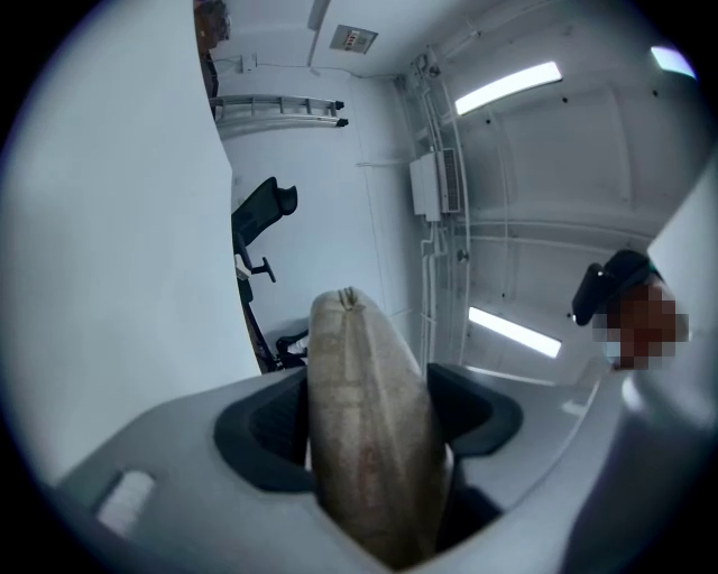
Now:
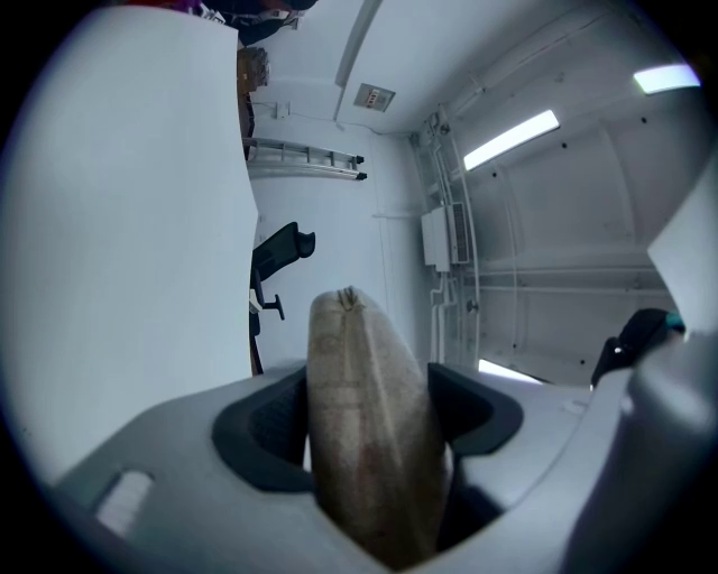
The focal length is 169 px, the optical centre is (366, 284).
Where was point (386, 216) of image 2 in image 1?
[371, 164]
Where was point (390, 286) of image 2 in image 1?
[380, 238]
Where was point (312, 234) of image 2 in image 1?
[293, 189]
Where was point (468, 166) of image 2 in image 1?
[460, 111]
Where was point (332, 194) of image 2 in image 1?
[311, 144]
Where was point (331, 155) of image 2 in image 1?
[307, 102]
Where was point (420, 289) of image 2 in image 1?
[410, 240]
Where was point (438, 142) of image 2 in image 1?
[426, 85]
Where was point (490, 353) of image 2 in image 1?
[480, 302]
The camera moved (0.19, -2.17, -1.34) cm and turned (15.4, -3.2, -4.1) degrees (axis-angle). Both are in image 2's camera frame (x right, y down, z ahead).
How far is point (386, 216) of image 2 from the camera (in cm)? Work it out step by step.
Match in image 1: (371, 164)
Lens distortion: too large to triangulate
Depth by eye ≈ 242.7 cm
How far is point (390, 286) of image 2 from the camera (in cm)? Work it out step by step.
Match in image 1: (380, 238)
Lens distortion: small
Corrected for the turn = (380, 238) rotated by (-15.4, 3.2, 4.1) degrees = (391, 286)
Shift in x = 391 − 390 = 1 px, too small to triangulate
Depth by eye ≈ 248.5 cm
